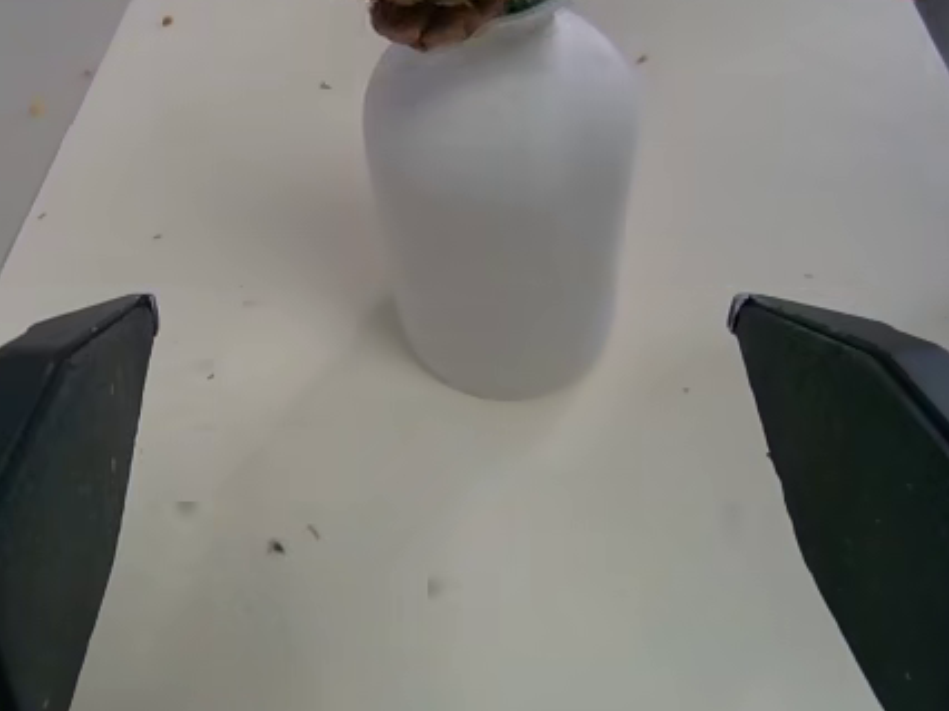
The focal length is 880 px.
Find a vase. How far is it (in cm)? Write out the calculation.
Location: (502, 134)
Edge pixels: (377, 202), (632, 151)
Apparent size = sqrt((632 - 377)^2 + (202 - 151)^2) = 260 px
Actual size: about 6.8 cm
Depth = focal length * actual size / apparent size = 880 * 6.8 / 260 = 23.0 cm
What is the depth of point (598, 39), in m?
0.221
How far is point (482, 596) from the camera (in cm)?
24.7
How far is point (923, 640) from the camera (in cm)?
7.0
